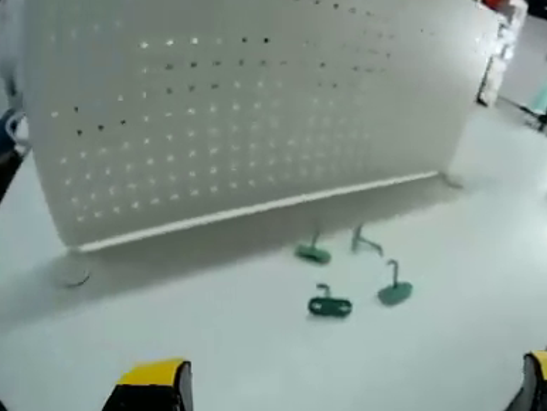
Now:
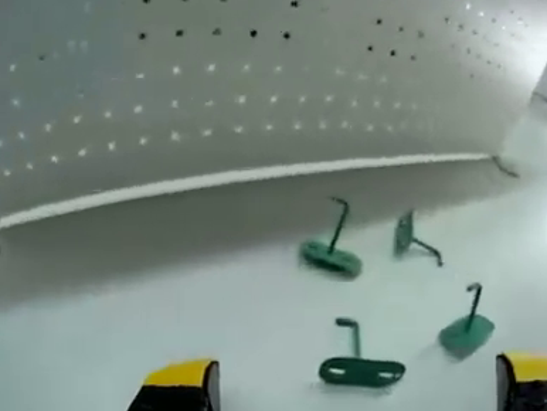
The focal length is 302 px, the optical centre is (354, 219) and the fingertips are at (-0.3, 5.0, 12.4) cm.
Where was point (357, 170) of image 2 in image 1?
[332, 198]
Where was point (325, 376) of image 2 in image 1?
[310, 309]
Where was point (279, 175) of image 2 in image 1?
[276, 206]
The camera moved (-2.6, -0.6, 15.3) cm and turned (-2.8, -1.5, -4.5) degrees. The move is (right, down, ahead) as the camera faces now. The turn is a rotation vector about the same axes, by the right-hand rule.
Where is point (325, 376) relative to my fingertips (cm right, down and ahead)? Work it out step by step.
Same point in image 1: (310, 309)
Lens distortion: too large to triangulate
Depth by eye ~ 13.6 cm
Right of the camera ~ -1.5 cm
Down from the camera ~ 7.8 cm
Offset = (right, down, depth) - fingertips = (-1.5, 7.8, 13.6) - (-0.3, 5.0, 12.4) = (-1.2, 2.8, 1.2) cm
If I closed now, would that point be between the fingertips? no
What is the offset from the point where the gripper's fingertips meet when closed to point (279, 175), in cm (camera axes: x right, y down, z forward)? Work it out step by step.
Same point in image 1: (276, 206)
Lens distortion: too large to triangulate
Depth by eye ~ 26.7 cm
Right of the camera ~ -6.8 cm
Down from the camera ~ -4.1 cm
Offset = (right, down, depth) - fingertips = (-6.8, -4.1, 26.7) - (-0.3, 5.0, 12.4) = (-6.5, -9.1, 14.3) cm
If I closed now, would that point be between the fingertips? no
